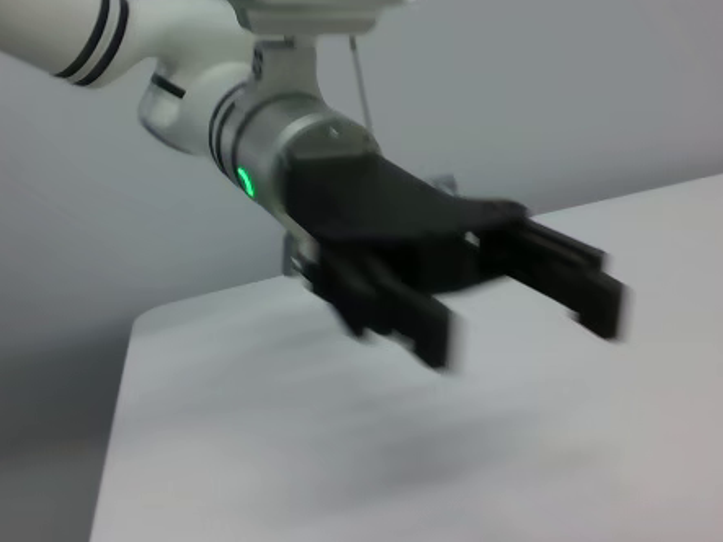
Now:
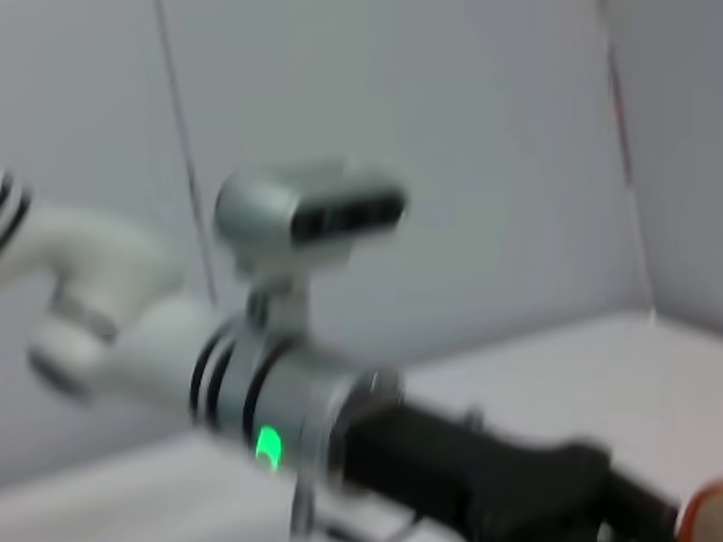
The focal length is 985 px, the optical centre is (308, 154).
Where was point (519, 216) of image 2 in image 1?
[706, 47]
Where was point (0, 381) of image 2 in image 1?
[162, 204]
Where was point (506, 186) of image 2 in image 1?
[693, 14]
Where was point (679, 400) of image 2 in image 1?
out of view
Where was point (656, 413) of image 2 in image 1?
out of view
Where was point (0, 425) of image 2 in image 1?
[163, 246]
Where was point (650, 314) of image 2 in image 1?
out of view
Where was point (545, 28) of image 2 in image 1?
out of view
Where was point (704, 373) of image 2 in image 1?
out of view
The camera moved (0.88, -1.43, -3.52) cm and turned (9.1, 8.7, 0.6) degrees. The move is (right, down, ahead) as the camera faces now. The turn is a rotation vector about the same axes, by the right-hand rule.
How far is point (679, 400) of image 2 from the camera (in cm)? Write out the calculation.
Same point in image 1: out of view, so can't triangulate
Depth by eye ≈ 80.5 cm
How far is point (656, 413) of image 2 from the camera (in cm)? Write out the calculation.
Same point in image 1: out of view, so can't triangulate
Depth by eye ≈ 78.8 cm
